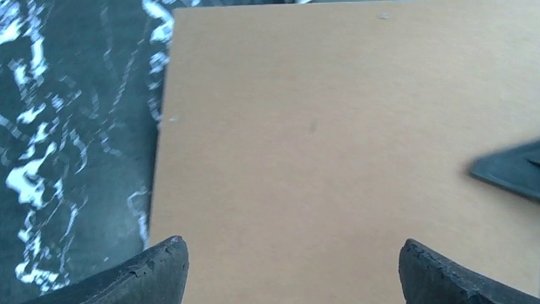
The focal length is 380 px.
Tell the distance of the fingers tips to the brown board near (339, 102). Roughly is fine. Tell me briefly.
Answer: Something like 17 cm.
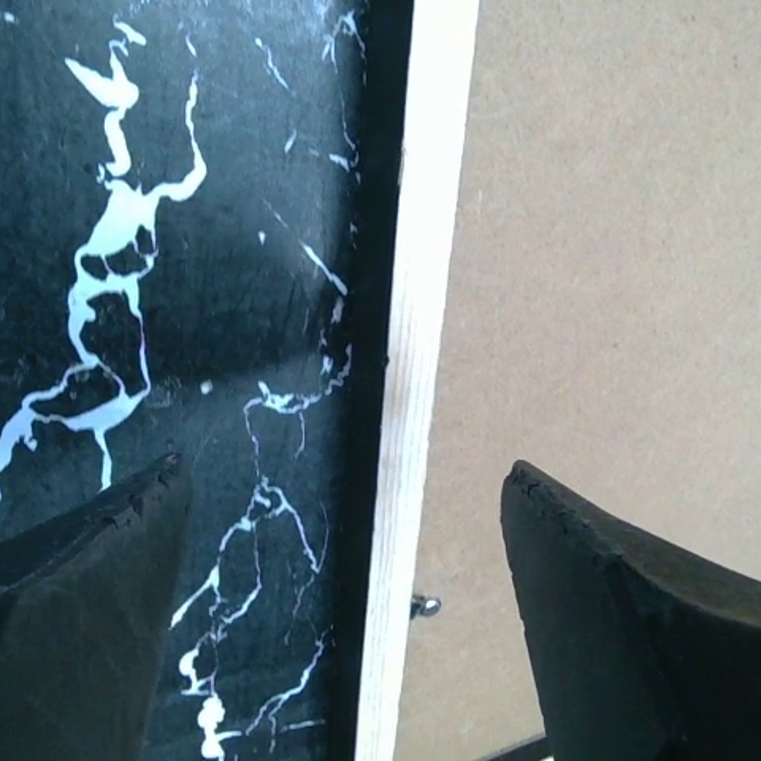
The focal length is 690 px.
Tell the distance of the fingers tips to the brown backing board near (747, 265). Roughly is fine. Tell me briefly.
Answer: Something like 15 cm.
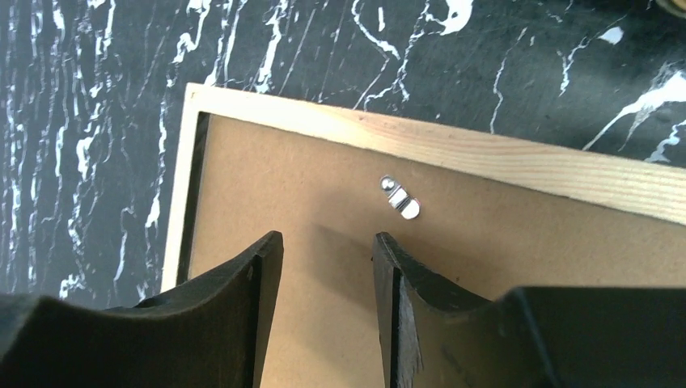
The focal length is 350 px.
Tell the distance of the fingers tips to the brown backing board near (501, 234). Roughly is fine. Tell me briefly.
Answer: Something like 7 cm.
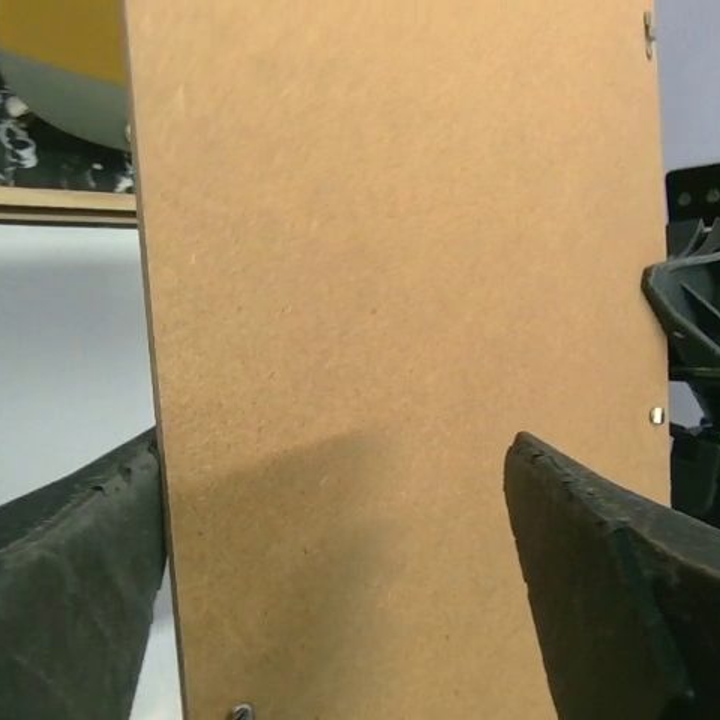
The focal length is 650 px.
Tell the distance of the fingers tips to the brown board near (398, 149). Roughly is fine. Tell me briefly.
Answer: Something like 9 cm.
